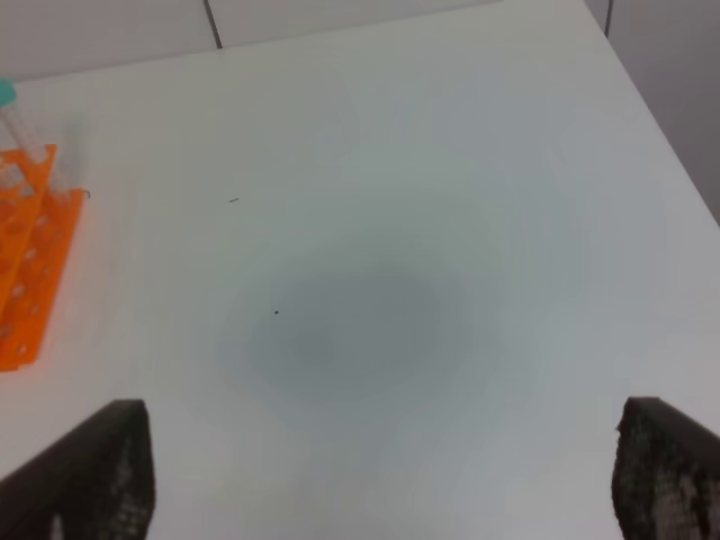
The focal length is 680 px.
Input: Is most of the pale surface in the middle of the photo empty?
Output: Yes, the middle of the pale surface is almost entirely bare.
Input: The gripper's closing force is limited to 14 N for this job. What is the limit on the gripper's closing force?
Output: 14 N
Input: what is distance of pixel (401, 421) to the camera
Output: Close to 15.9 inches.
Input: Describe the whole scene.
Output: A smooth, pale surface fills most of the view, with a few small dark marks on it. An orange rack with clear tubes is partly visible at the left edge. Two dark, blurry gripper fingers show at the lower left and lower right corners.
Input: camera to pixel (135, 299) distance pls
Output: 19.3 inches or so.
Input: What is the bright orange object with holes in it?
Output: A rack for tubes
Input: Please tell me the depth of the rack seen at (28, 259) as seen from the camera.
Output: The camera is 19.5 inches from the rack seen at (28, 259).
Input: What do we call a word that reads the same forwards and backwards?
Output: A word that reads the same in both directions is called a palindrome.
